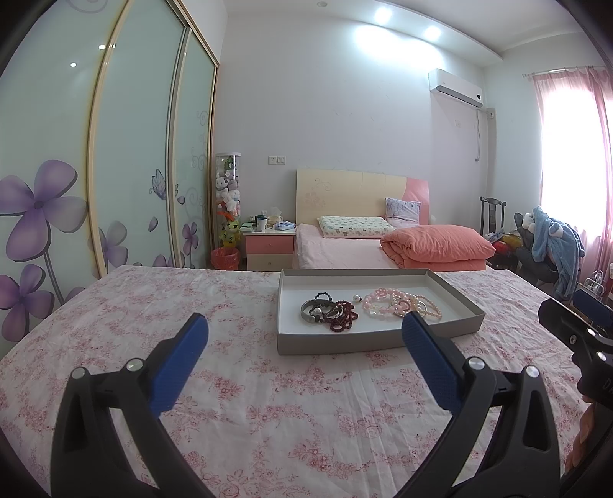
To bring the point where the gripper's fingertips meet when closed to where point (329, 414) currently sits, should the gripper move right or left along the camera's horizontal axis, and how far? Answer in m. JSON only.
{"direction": "right", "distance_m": 0.023}

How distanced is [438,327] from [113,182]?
50.03 inches

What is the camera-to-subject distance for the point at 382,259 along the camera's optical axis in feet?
4.992

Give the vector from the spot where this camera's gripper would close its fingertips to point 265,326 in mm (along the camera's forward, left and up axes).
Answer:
(200, 59, -77)

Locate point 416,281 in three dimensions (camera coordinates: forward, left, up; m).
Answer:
(0.472, -0.242, -0.069)

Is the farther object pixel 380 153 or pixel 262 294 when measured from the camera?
pixel 380 153

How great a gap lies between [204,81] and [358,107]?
1.564 m

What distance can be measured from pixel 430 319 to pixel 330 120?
2.286 metres

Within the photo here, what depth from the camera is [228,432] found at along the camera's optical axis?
157mm

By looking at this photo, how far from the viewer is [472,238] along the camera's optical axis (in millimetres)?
1256

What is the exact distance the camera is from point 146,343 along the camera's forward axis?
25.4 cm

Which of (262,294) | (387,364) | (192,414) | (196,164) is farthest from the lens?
(196,164)

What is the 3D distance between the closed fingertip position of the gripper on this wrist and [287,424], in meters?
0.136

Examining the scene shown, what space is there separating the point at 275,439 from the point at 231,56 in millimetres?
2887

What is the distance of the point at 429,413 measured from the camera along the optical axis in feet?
0.566

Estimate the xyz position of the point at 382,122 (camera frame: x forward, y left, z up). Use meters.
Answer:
(2.158, -0.827, 1.369)

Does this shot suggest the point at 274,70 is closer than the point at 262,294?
No

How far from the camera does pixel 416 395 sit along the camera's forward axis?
20.0 centimetres

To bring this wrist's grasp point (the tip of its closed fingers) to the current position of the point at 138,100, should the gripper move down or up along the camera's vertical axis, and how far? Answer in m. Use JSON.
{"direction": "up", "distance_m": 0.842}

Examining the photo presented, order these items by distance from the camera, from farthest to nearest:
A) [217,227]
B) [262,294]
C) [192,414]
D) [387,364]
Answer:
[217,227] → [262,294] → [387,364] → [192,414]

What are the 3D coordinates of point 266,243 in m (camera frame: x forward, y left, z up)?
(2.076, 0.344, 0.058)

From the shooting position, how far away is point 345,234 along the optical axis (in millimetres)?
1937

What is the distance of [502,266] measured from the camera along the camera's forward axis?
1.793m

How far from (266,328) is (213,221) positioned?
2.211 metres

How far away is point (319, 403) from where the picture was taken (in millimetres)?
201

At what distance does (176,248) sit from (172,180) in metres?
0.480

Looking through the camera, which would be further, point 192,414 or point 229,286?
point 229,286
